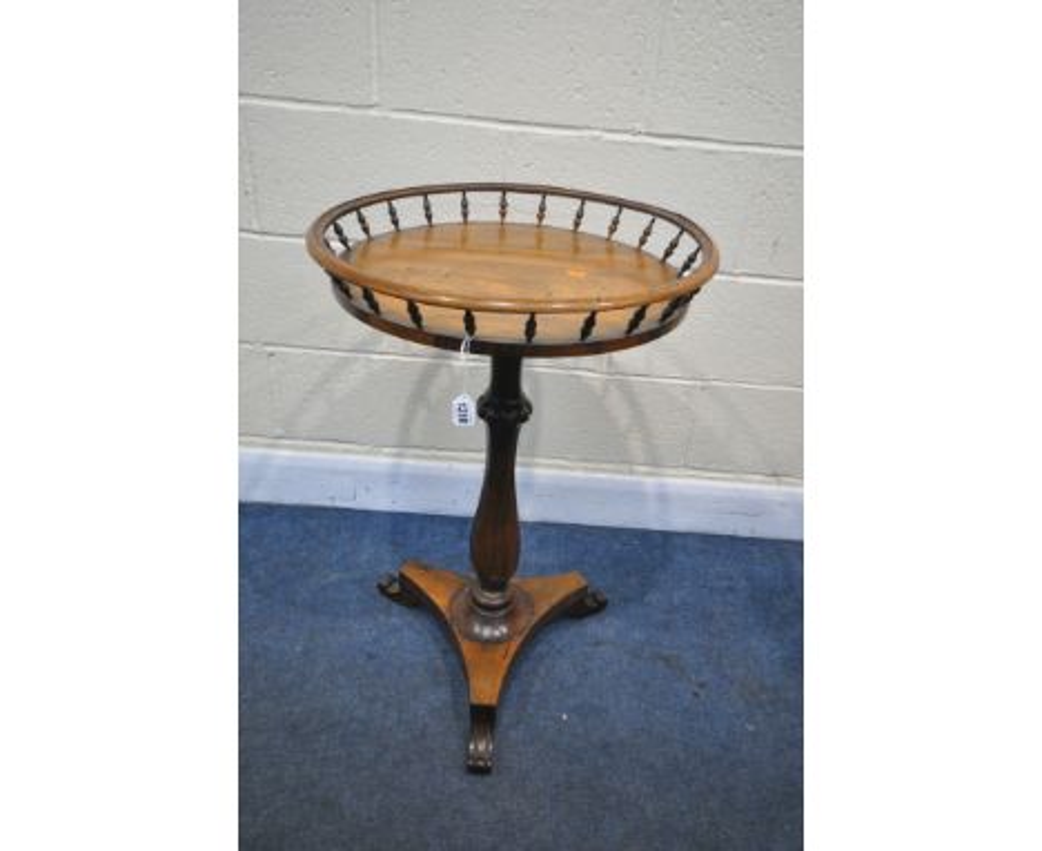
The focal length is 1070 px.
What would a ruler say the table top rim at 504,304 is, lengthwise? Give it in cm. 44
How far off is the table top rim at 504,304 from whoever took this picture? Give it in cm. 107
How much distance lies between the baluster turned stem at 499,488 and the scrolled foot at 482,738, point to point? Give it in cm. 33
